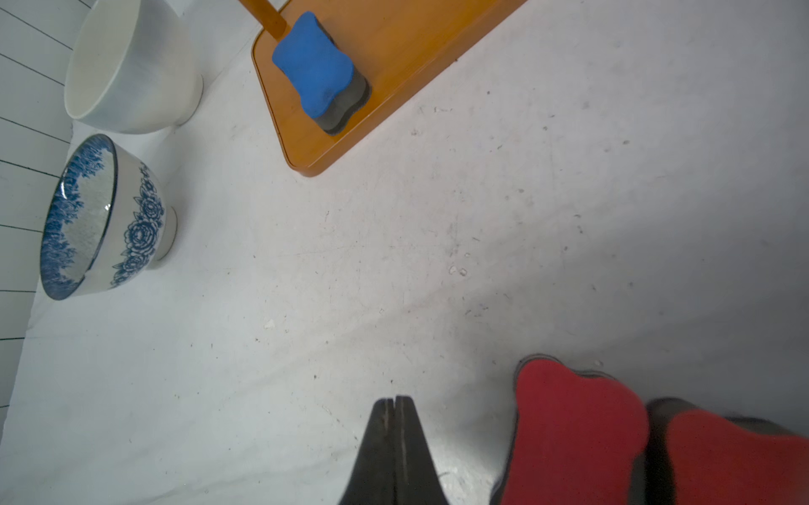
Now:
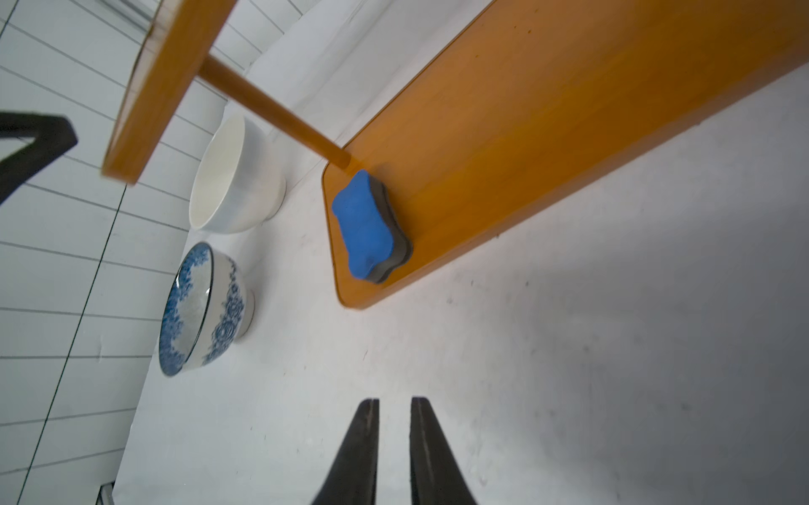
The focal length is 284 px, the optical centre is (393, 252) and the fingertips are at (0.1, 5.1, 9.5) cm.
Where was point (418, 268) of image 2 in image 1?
[379, 104]
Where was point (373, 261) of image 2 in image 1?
[331, 94]
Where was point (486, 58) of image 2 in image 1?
out of view
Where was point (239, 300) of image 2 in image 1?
[156, 201]
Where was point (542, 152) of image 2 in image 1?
out of view
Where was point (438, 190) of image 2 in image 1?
[393, 27]
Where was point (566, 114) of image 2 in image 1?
out of view
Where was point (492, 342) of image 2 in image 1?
[460, 153]
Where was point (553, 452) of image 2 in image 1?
[524, 221]
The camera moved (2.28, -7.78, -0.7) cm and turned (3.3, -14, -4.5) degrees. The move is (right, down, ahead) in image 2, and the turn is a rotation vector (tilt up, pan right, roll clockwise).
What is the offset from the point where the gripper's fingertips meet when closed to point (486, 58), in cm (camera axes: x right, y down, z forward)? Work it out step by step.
Match in image 1: out of view, so can't triangulate
Depth by eye ≈ 18.0 cm
Right of the camera ≈ 5.9 cm
Down from the camera ≈ -11.6 cm
From the fingertips = (right, down, depth) − fingertips = (5.9, -11.6, 18.0) − (0.1, 5.1, 9.5) = (5.8, -16.7, 8.5) cm
Would closing now pinch that exact spot? no
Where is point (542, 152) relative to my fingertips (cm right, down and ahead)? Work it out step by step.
Match in image 1: out of view, so can't triangulate
Depth by eye ≈ 14.2 cm
Right of the camera ≈ 7.5 cm
Down from the camera ≈ -4.7 cm
From the fingertips = (right, down, depth) − fingertips = (7.5, -4.7, 14.2) − (0.1, 5.1, 9.5) = (7.4, -9.8, 4.7) cm
Would closing now pinch that exact spot? no
